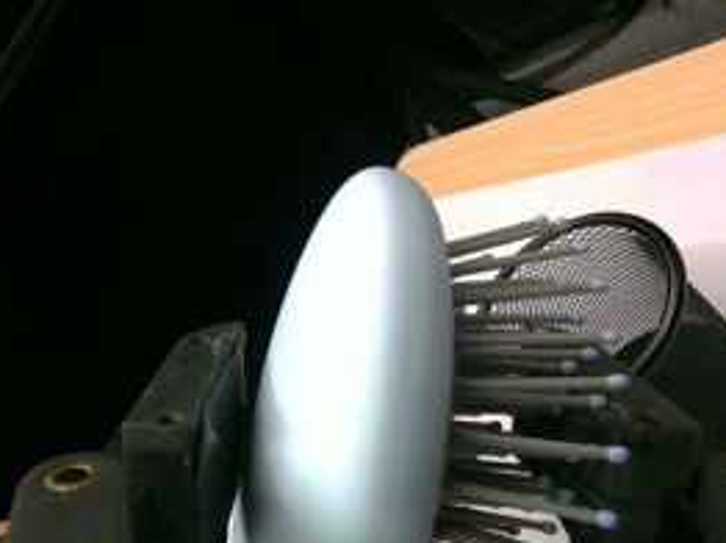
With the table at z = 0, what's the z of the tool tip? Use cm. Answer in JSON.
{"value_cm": 21.1}

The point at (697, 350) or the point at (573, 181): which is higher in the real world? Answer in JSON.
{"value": "point at (697, 350)"}

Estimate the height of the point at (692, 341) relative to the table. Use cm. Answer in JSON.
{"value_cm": 7.7}

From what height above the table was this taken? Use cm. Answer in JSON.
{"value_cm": 27.6}

